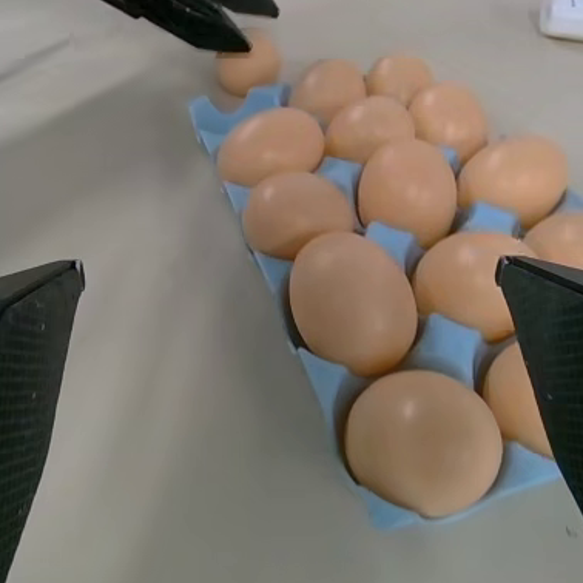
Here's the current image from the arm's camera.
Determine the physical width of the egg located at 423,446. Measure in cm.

4.5 cm or so.

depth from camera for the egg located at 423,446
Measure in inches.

It's about 6.9 in away.

